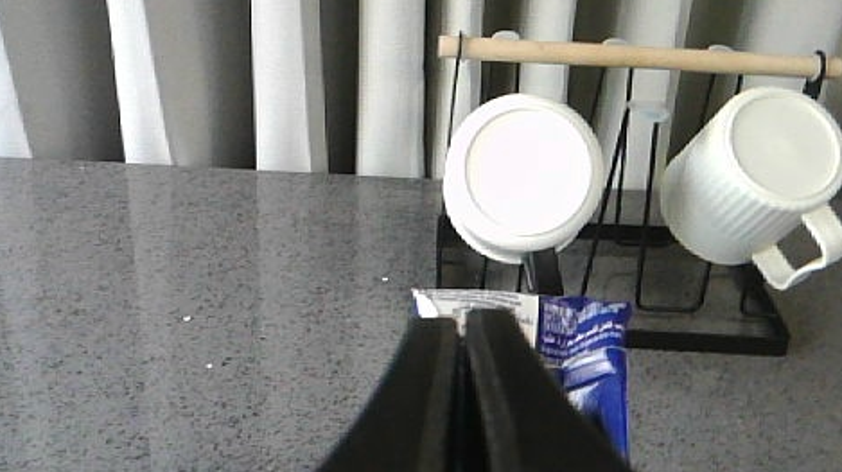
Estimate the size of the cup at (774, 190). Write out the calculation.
Real size ≈ 11.4 cm
Opposite edges: (705, 260), (837, 128)
Size in the image = √((837 − 705)² + (260 − 128)²) = 187 px
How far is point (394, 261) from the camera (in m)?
0.63
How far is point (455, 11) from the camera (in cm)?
66.2
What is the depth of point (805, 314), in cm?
60.7
